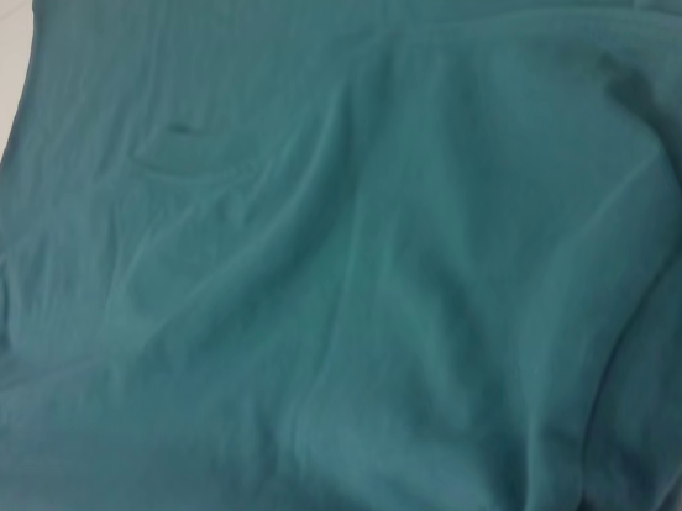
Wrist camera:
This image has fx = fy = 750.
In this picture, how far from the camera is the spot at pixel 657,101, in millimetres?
242 millimetres

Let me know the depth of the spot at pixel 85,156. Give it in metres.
0.488 metres

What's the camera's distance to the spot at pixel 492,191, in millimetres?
271 millimetres

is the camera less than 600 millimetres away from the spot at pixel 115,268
Yes

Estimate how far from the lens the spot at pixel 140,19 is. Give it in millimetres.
495 millimetres

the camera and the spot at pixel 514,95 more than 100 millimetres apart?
Yes

